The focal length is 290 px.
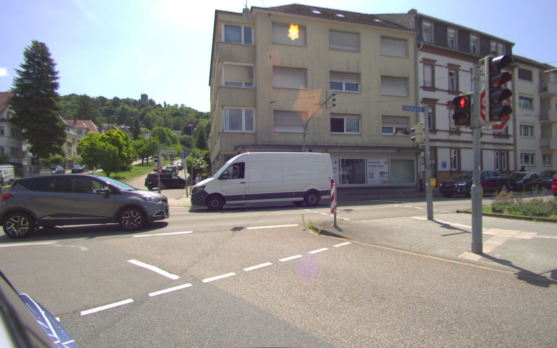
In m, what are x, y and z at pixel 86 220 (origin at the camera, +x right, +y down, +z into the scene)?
(-4.89, 1.21, 7.54)

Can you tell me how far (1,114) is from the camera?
149 ft

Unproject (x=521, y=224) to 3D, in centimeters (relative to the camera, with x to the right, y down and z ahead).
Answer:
(641, 130, 749)

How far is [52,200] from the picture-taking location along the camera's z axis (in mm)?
7359

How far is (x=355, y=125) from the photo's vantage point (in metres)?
21.5

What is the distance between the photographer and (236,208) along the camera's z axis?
12534mm

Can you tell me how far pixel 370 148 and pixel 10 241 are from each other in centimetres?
1842

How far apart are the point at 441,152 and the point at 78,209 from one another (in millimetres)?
24860

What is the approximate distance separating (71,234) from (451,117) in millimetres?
27240

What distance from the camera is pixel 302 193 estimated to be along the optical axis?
13.4 metres

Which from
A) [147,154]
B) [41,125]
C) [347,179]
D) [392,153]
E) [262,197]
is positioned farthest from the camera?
[147,154]

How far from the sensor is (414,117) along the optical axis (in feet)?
73.7

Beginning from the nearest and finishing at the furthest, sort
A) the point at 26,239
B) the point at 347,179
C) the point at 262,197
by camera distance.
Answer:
1. the point at 26,239
2. the point at 262,197
3. the point at 347,179

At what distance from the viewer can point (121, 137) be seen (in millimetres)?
37755

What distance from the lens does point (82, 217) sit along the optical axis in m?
7.50

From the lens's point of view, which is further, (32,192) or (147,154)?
(147,154)

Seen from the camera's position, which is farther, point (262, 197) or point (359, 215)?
point (262, 197)

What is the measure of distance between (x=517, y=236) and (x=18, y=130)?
6348 cm

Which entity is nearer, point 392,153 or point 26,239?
point 26,239

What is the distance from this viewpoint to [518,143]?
28.0m

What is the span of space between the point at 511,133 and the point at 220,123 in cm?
2743

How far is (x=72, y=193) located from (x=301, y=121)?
602 inches

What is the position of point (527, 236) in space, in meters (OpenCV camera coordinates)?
(5.40, 1.32, 6.17)
